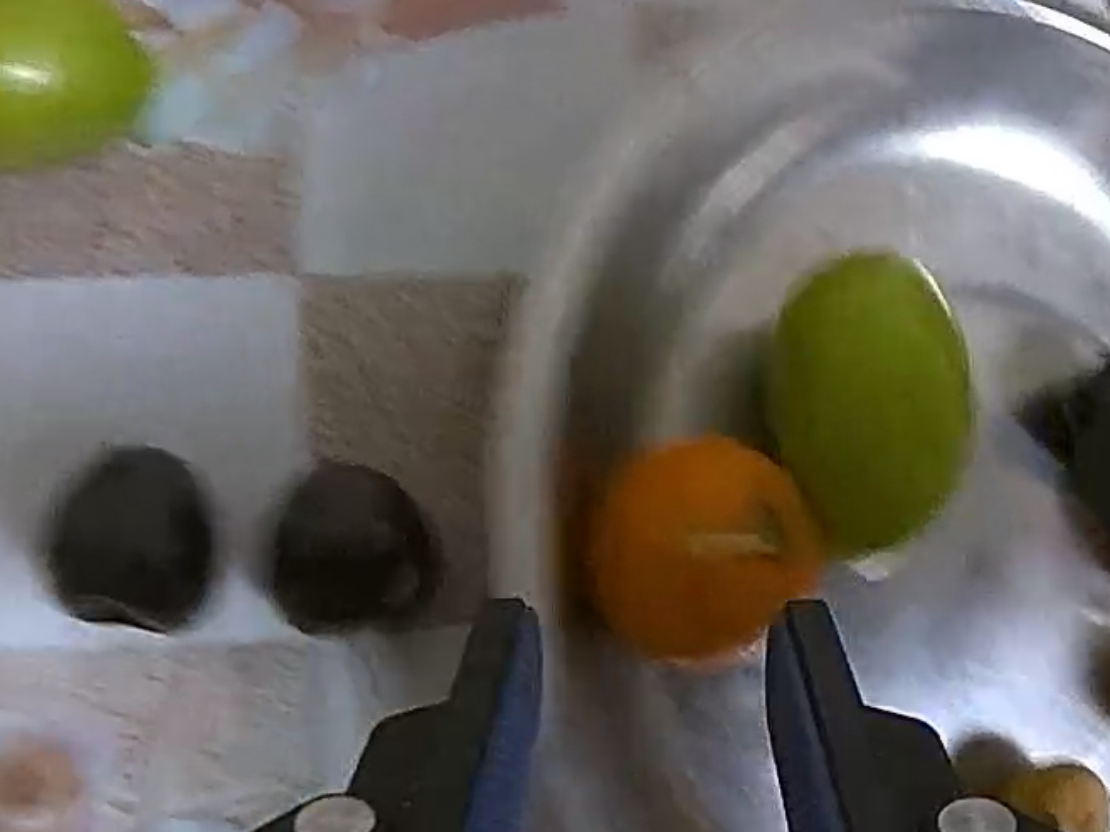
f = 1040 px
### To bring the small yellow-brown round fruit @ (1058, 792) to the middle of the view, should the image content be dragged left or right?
left

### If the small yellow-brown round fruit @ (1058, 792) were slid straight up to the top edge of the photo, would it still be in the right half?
yes

